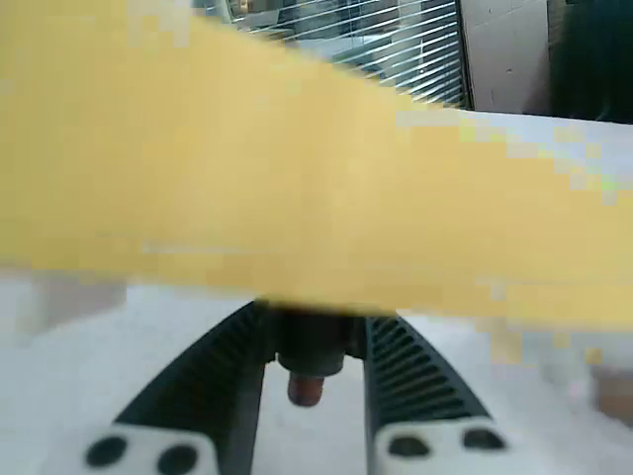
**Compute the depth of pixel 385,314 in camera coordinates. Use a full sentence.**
The estimated depth of pixel 385,314 from the camera is 0.118 metres.

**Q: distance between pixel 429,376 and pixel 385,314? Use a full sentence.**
Measured in 3D, the distance from pixel 429,376 to pixel 385,314 is 0.026 metres.

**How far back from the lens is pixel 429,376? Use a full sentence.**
Measured from the camera, pixel 429,376 is 0.094 metres away.

